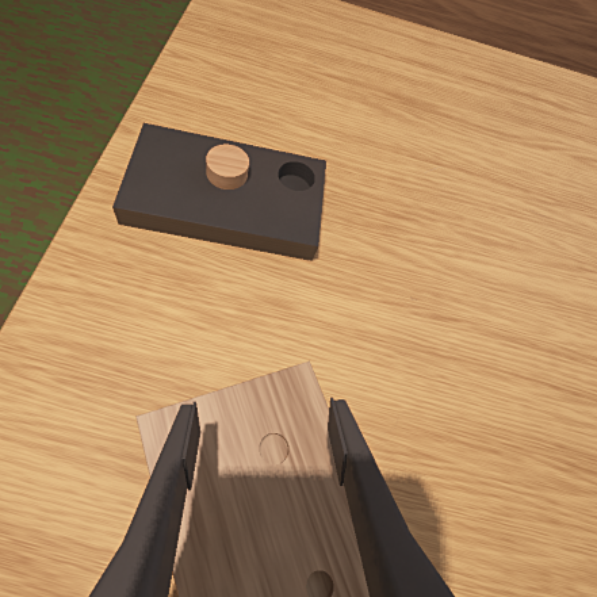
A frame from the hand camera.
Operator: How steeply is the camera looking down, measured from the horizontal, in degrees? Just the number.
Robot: 61
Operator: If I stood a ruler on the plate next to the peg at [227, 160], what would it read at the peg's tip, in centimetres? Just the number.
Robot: 1
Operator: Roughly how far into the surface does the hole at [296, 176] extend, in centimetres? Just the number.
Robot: 1
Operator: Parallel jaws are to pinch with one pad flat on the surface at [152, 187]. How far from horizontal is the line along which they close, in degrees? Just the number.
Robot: 90
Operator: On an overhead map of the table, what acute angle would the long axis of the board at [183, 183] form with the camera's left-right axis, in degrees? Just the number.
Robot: 6
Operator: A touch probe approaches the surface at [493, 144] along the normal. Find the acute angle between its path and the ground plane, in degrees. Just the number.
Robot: 90
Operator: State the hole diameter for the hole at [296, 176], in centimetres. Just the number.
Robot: 2
